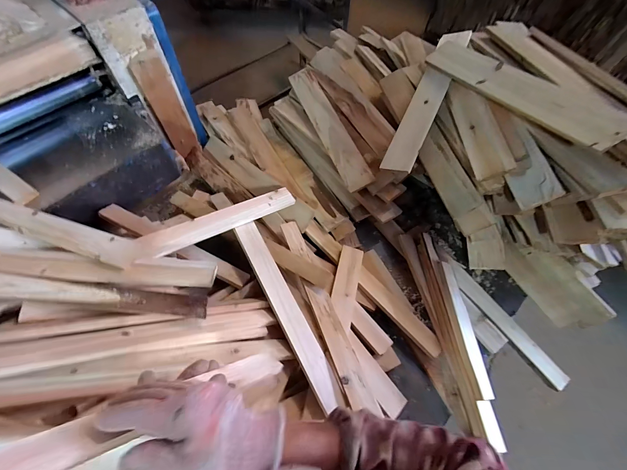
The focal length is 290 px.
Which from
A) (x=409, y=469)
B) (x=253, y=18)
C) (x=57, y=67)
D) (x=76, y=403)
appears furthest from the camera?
(x=253, y=18)

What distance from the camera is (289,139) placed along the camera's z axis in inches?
38.68

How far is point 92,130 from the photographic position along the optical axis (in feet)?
2.19

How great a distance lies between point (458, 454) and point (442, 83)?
2.728 feet

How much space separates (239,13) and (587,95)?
2522 millimetres

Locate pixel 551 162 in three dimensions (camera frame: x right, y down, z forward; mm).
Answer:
(508, -155, 619)

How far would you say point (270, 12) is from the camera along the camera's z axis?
2278 millimetres

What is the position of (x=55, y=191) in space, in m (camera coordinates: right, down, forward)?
(-0.523, -0.088, 0.587)

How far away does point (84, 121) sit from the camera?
0.69 m

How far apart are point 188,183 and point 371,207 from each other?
1.888ft

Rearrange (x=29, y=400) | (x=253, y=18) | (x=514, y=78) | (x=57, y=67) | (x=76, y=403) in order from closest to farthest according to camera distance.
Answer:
(x=29, y=400), (x=76, y=403), (x=57, y=67), (x=514, y=78), (x=253, y=18)

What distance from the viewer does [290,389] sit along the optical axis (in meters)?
0.56

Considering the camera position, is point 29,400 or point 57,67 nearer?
point 29,400

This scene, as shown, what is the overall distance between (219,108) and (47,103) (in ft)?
1.58

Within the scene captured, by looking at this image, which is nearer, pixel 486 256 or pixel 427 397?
pixel 427 397

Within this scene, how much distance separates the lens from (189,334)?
1.696 ft

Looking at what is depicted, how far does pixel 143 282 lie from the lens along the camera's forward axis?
0.52 m

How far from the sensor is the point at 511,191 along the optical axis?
0.63m

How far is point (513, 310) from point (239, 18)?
272.9 cm

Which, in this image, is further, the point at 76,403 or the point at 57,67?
the point at 57,67

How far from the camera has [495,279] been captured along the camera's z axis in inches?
31.05

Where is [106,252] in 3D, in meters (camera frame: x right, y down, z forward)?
(-0.365, 0.031, 0.510)

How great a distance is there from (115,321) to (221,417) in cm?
32.5
